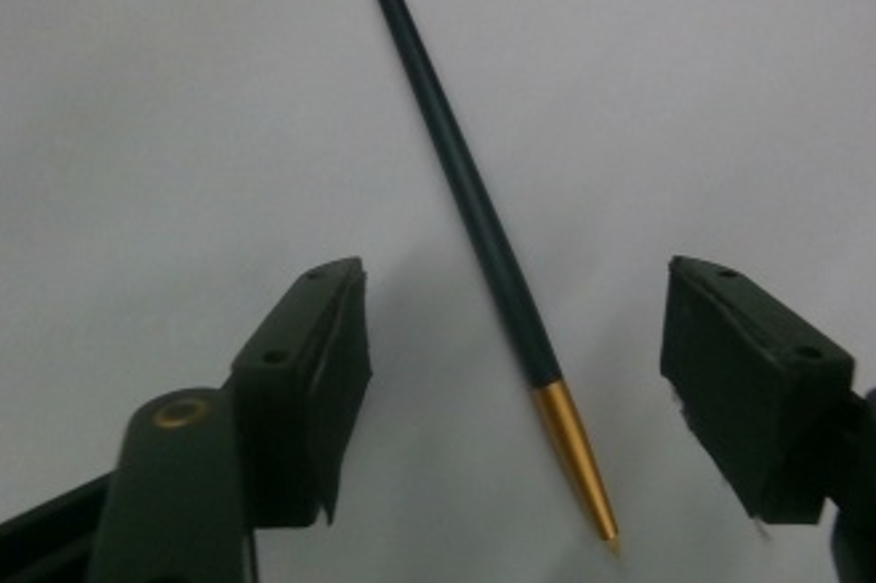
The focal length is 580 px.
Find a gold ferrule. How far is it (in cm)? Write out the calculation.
Position in the image: (552, 395)
Opposite edges: (548, 386), (610, 542)
Span in pixels = sqrt((610 - 548)**2 + (542 - 386)**2) = 168 px
Real span ~ 3.8 cm
Depth = focal length * real span / span in pixels = 580 * 3.8 / 168 = 13.1 cm
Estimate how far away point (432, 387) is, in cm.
12.9
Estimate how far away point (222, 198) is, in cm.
12.6
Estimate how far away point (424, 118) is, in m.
0.135
